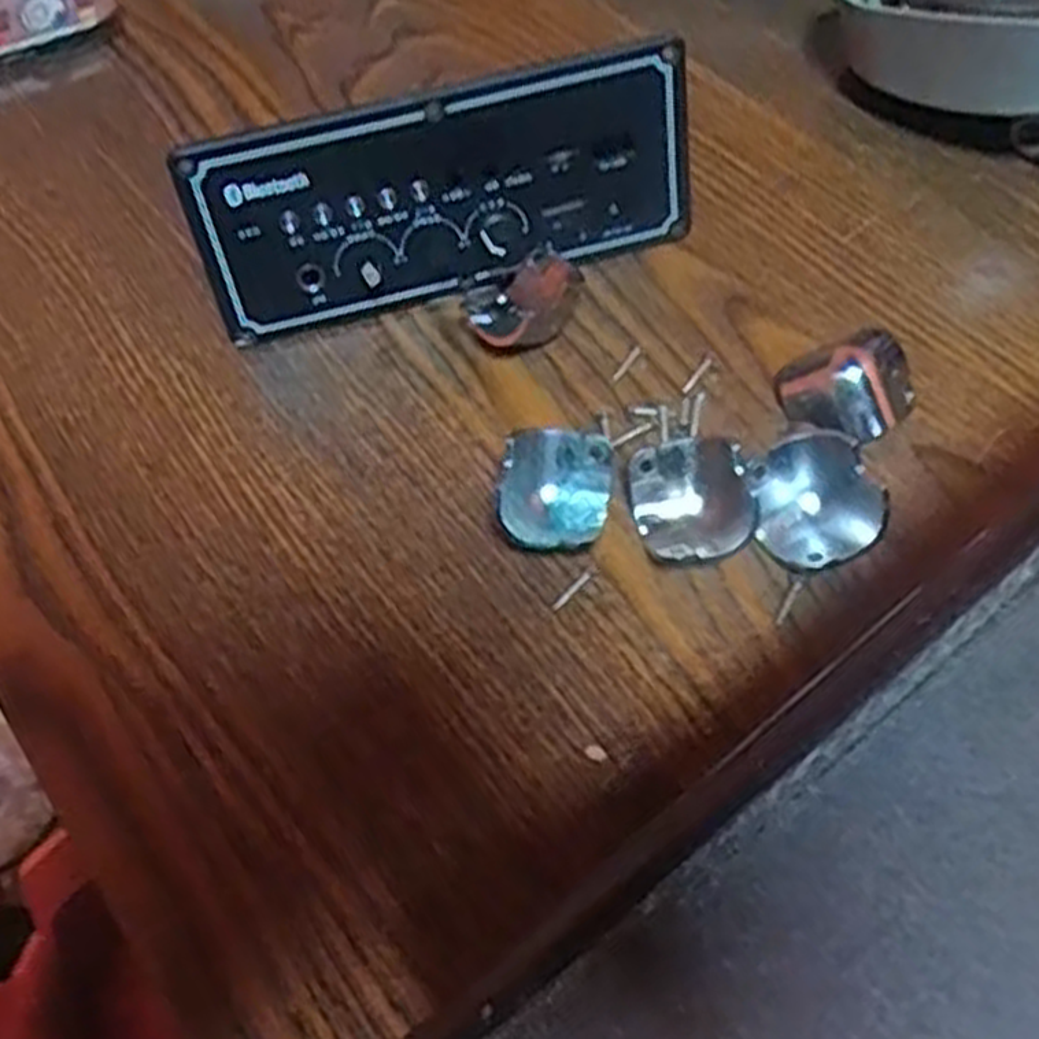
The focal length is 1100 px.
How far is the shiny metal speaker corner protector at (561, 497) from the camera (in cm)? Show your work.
Endpoints: (554, 428), (554, 551)
Physical span ≈ 3.3 cm
Span in the image = 551 − 428 = 123 px
Distance = focal length × physical span ÷ span in the image = 1100 × 3.3 ÷ 123 = 29.5 cm
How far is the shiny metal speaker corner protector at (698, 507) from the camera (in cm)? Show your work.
Endpoints: (628, 500), (754, 500)
Physical span ≈ 3.3 cm
Span in the image = 754 − 628 = 126 px
Distance = focal length × physical span ÷ span in the image = 1100 × 3.3 ÷ 126 = 28.8 cm
